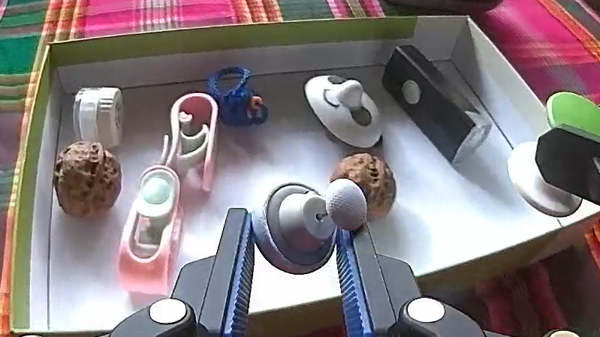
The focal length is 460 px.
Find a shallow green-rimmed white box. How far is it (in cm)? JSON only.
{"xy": [219, 39], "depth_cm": 23.3}
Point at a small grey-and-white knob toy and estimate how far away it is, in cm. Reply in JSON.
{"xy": [303, 223], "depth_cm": 10.7}
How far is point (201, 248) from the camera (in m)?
0.178
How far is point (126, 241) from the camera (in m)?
0.152
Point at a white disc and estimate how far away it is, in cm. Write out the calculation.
Pixel: (343, 109)
Opposite edges: (319, 75), (373, 146)
Span in the image = sqrt((373 - 319)^2 + (146 - 75)^2) = 89 px
Real span: about 4.4 cm
Distance = focal length * real span / span in the image = 460 * 4.4 / 89 = 22.7 cm
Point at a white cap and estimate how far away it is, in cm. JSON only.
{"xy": [99, 112], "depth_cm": 19.1}
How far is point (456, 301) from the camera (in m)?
0.173
